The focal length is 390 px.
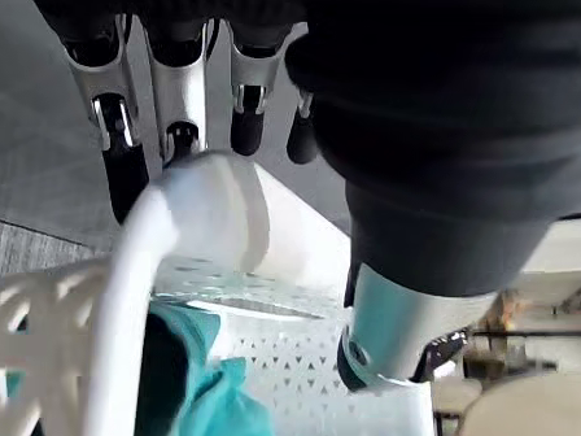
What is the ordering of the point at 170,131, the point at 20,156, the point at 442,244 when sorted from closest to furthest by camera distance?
1. the point at 442,244
2. the point at 170,131
3. the point at 20,156

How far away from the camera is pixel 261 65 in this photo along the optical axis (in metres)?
0.132

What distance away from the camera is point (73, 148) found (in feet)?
1.129

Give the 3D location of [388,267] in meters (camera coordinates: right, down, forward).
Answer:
(0.020, 0.011, 0.085)

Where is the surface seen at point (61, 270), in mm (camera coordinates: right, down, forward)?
(-57, 13, 95)

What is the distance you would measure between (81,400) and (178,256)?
3.3 centimetres

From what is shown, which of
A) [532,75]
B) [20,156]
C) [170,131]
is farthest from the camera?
[20,156]

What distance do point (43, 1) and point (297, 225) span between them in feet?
0.277

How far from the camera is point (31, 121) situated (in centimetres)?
29.8

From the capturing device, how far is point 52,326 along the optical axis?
86mm

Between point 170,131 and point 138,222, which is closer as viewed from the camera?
point 138,222

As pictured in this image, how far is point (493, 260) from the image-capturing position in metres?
0.076

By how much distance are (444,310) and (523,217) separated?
0.037 m

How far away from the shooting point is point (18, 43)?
0.698ft

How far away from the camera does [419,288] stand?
86mm

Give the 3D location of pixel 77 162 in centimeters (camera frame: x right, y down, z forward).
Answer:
(-21.4, -5.5, 37.7)

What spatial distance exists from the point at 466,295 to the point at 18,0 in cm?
23.3

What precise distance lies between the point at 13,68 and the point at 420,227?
0.903 feet

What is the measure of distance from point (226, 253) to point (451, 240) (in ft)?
0.171

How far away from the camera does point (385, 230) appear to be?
75mm

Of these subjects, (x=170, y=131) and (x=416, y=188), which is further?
(x=170, y=131)

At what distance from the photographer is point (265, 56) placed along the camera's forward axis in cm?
12.8

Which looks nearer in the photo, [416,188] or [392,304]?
[416,188]
